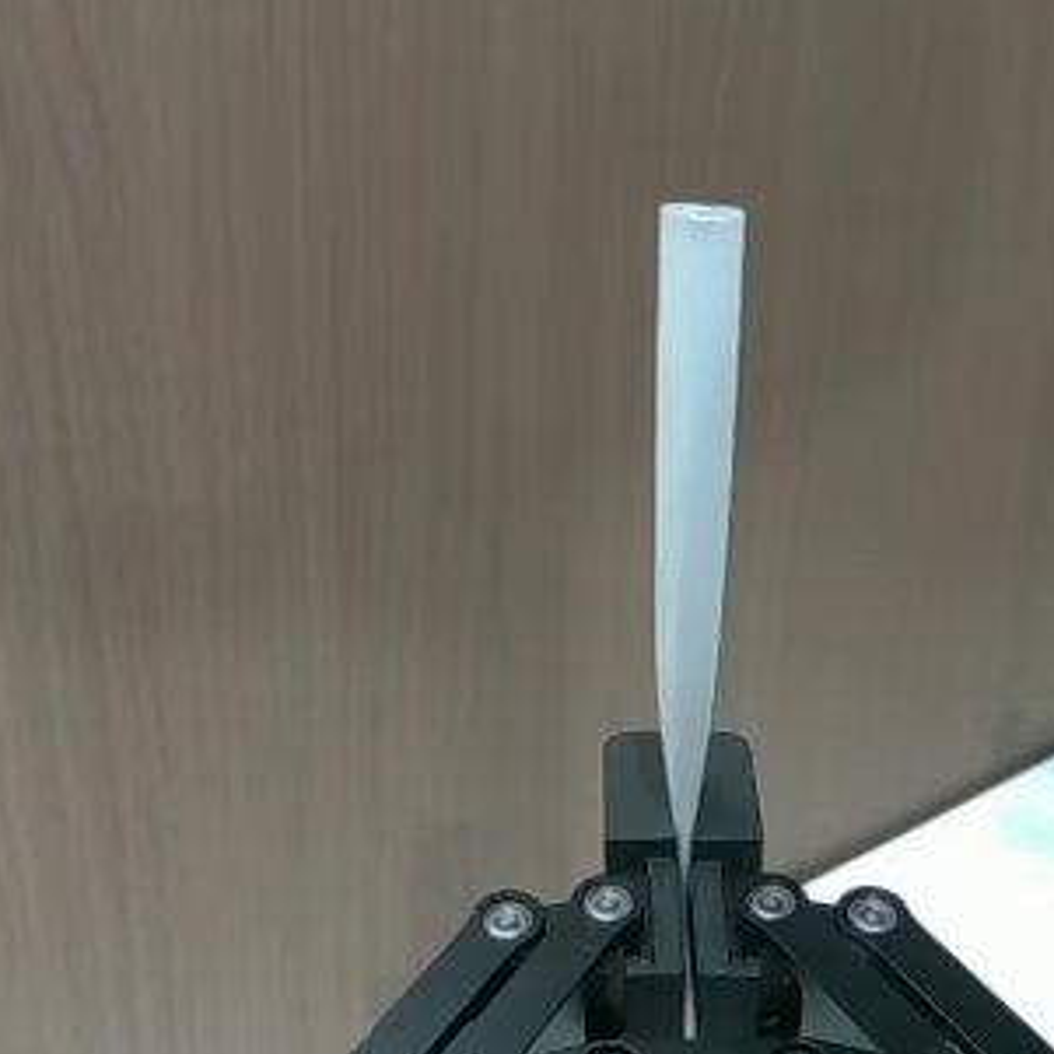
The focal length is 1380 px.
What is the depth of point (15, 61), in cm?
28.3
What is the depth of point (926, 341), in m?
0.502
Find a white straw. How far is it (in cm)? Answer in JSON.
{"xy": [698, 505], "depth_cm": 15.3}
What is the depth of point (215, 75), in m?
0.310
